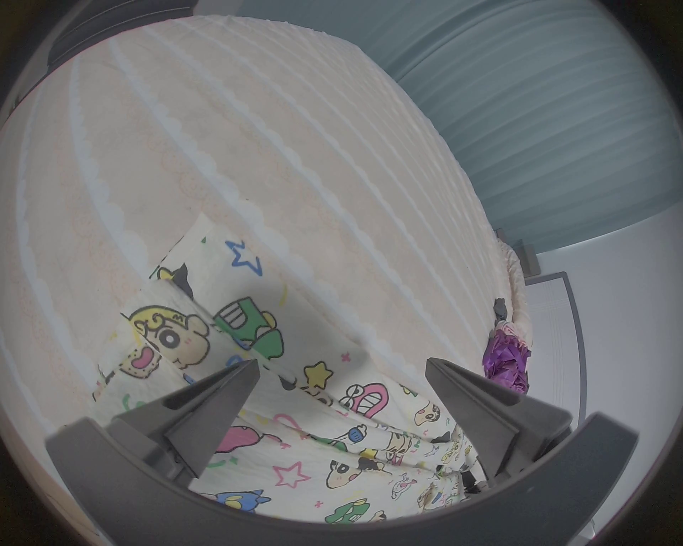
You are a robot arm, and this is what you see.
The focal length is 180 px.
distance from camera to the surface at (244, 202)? It's about 0.124 metres away.
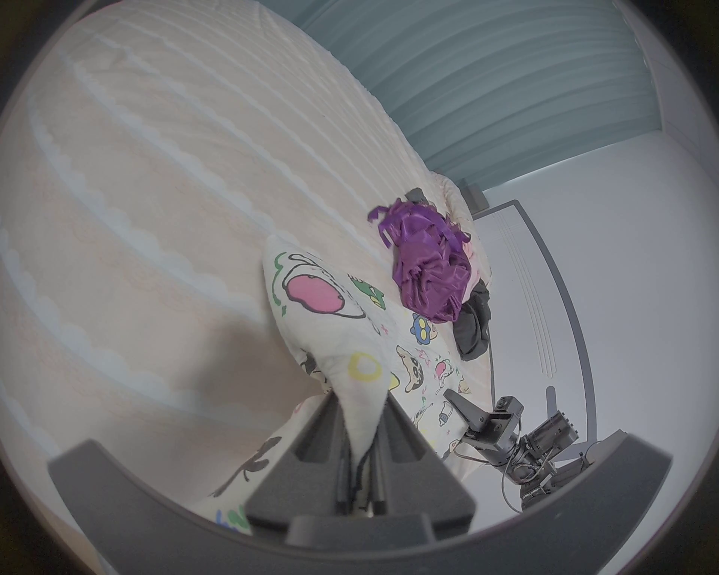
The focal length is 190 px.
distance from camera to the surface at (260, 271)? It's about 0.151 metres away.
